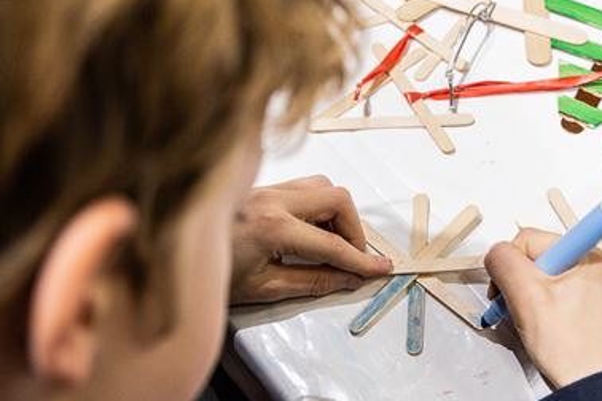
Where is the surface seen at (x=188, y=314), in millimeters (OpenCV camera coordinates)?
(-53, 54, 402)

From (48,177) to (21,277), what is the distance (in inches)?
1.6

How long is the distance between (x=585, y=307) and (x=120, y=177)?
1.38ft

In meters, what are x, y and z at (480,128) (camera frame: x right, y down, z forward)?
(0.16, -0.07, 0.76)

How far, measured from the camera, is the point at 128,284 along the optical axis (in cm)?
35

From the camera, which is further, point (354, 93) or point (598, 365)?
point (354, 93)

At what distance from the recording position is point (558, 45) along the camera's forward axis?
82 centimetres

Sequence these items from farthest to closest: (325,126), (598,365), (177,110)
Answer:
(325,126)
(598,365)
(177,110)

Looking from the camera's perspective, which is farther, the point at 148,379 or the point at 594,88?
the point at 594,88

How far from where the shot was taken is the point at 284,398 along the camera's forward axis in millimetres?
607

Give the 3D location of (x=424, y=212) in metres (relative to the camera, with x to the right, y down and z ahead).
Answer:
(0.10, 0.01, 0.71)

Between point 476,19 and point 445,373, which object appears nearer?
point 445,373

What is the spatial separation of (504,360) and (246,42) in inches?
15.1

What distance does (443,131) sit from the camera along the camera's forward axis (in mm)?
755

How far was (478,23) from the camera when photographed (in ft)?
2.76

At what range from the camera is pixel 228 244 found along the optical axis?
418 millimetres

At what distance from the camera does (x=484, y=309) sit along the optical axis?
0.65 m

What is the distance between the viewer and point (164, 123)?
32 centimetres

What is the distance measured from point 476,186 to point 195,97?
45 cm

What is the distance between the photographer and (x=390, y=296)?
0.66 metres

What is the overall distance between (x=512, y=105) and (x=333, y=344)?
301 mm

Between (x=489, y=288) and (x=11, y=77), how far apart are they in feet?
1.53

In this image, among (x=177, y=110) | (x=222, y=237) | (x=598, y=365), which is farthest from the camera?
(x=598, y=365)
